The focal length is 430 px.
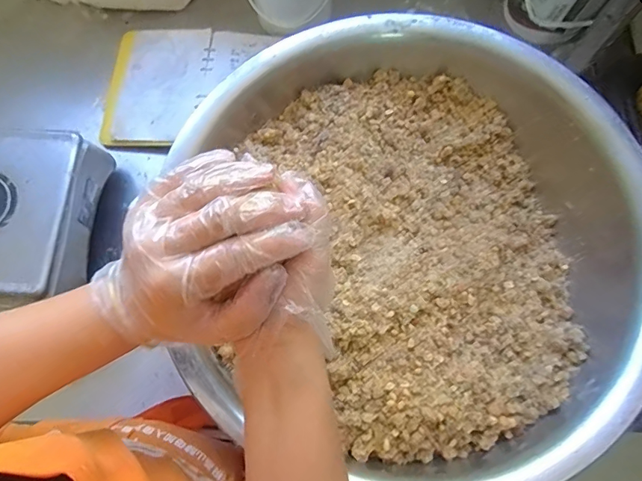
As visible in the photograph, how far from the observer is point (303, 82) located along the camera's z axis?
600 mm

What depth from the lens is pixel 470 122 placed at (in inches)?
24.55

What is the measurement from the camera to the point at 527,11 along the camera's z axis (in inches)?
27.72

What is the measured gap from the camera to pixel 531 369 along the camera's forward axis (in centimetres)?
50.5

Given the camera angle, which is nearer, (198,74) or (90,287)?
(90,287)

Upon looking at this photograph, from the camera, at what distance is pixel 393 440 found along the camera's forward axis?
1.506 ft

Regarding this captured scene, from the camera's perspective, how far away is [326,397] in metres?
0.302

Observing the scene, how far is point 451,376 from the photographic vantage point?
1.591 feet

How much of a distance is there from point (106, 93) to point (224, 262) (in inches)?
25.08

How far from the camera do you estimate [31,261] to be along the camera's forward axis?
1.732 feet

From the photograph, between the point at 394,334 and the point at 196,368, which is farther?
the point at 394,334

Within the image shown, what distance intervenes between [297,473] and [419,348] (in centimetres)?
24.1

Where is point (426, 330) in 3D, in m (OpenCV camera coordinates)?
(0.119, 0.102, 0.498)

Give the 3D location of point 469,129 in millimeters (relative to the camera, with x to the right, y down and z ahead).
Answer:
(209, -156, 620)

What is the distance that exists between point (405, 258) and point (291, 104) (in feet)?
0.889

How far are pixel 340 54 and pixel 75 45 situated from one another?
0.530 m

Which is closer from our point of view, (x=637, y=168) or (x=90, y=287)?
(x=90, y=287)

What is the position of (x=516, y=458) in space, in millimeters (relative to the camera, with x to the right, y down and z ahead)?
(194, 218, 441)

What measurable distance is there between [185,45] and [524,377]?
0.704 m

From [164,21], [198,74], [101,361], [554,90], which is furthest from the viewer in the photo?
[164,21]

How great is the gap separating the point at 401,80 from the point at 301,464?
51.6cm

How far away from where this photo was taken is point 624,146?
51.7cm

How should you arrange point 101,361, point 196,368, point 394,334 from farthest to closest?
point 394,334
point 196,368
point 101,361
